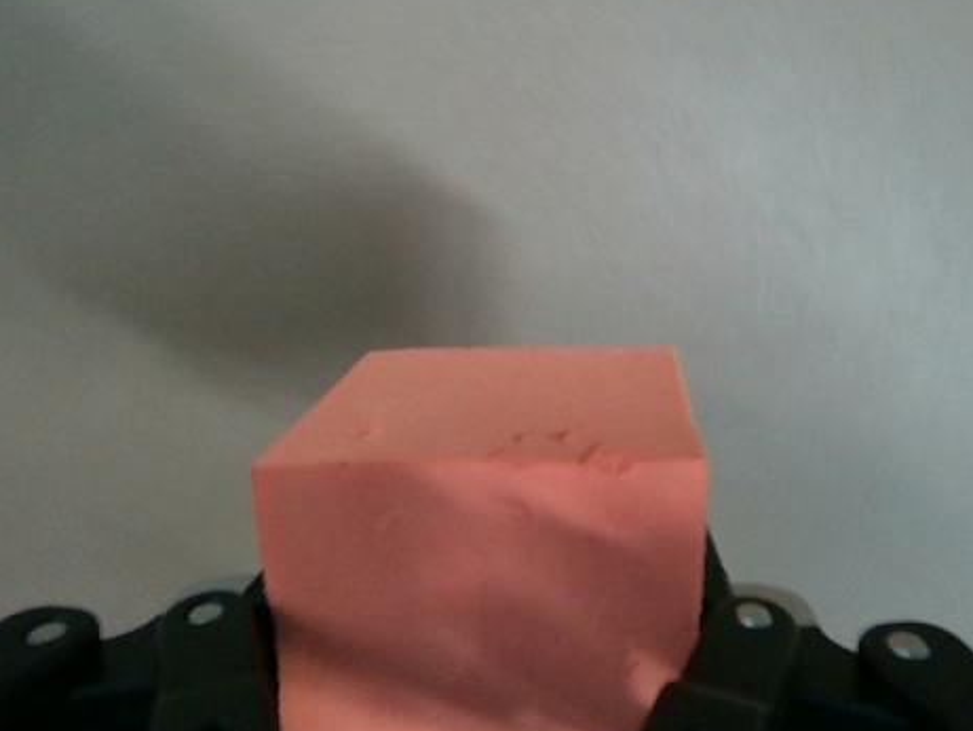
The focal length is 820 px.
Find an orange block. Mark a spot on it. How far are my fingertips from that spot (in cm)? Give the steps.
Where the fingertips would meet: pixel (510, 561), depth ≈ 16.4 cm
Orange block: pixel (482, 516), depth ≈ 10.7 cm
Forward = object depth − fingertip depth = 10.7 − 16.4 = -5.7 cm
Right of the fingertips ≈ 0.0 cm
Down from the fingertips ≈ -2.8 cm
Total distance = √(forward² + right² + down²) = √((-5.7)² + 0.0² + (-2.8)²) = 6.4 cm
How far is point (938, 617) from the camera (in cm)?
29.1
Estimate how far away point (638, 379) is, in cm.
14.2
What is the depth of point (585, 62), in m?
0.227
